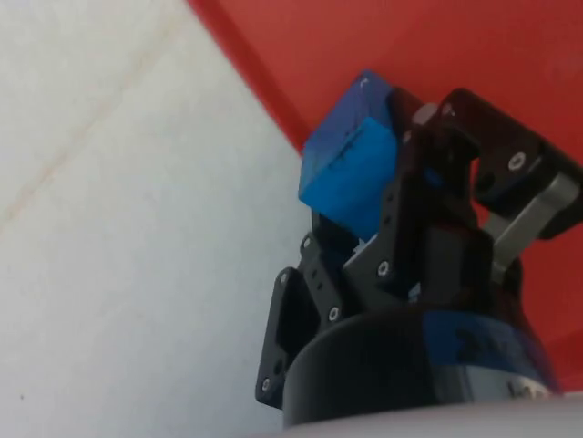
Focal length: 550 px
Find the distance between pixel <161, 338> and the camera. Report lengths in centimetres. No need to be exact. 40 centimeters.
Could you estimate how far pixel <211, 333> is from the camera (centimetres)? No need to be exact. 39 centimeters.
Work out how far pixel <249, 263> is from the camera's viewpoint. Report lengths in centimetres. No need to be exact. 36 centimeters.
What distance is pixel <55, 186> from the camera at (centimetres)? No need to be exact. 34 centimeters.
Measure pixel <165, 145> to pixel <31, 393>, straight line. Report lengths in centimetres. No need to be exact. 25 centimeters.
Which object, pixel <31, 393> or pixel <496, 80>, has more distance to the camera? Pixel <31, 393>.
